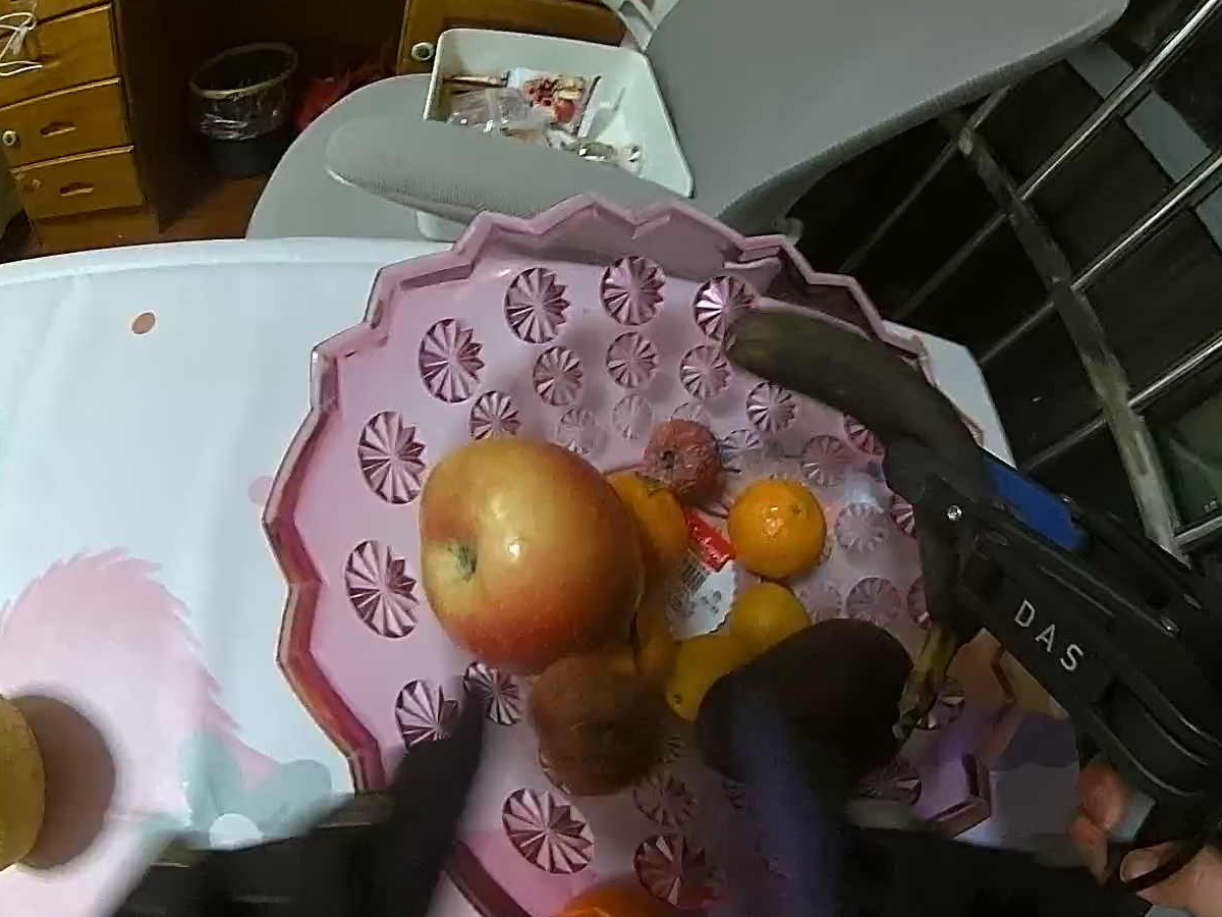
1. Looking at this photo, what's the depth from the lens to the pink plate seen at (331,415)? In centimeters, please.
16.2 cm
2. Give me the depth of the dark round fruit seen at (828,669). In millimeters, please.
177 mm
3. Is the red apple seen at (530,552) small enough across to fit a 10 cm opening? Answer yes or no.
Yes
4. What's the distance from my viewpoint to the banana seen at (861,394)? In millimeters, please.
182 mm
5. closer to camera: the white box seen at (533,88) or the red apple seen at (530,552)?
The red apple
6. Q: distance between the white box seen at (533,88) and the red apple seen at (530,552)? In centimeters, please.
67.1 cm
